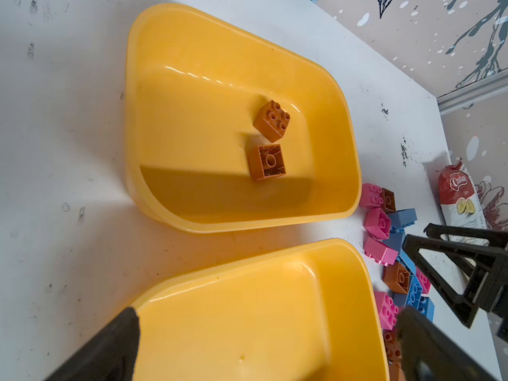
[request] If you cut out the small brown lego located at (272, 120) and the pink lego located at (378, 223) and pasted them in a row keeping their left-to-right order, which would be leftmost, the pink lego located at (378, 223) or the small brown lego located at (272, 120)?
[reply] The small brown lego.
[request] Which of the blue lego located at (404, 217) or the small brown lego located at (272, 120) would a wiper moving downward from the image's top border reach sooner?
[reply] The small brown lego.
[request] If this photo were flipped left to right, would the small brown lego located at (272, 120) appear to the right or left of the blue lego located at (404, 217)?
[reply] Right.
[request] After rotating the image 180 degrees, would the small brown lego located at (272, 120) be shown higher than the pink lego located at (378, 223)?
[reply] No.
